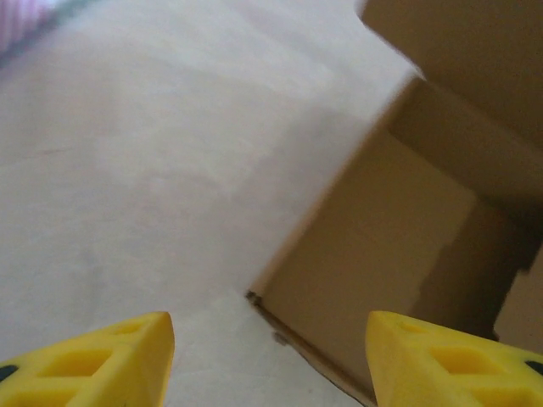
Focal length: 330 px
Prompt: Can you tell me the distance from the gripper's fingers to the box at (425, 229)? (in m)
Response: Approx. 0.156 m.

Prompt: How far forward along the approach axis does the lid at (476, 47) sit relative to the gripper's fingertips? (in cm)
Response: Approx. 8.6 cm.

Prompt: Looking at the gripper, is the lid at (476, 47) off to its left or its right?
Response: Right.

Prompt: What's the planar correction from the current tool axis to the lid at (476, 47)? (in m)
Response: Right by 0.088 m, up by 0.071 m.

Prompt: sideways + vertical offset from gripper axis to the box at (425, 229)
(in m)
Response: Right by 0.101 m, down by 0.034 m.

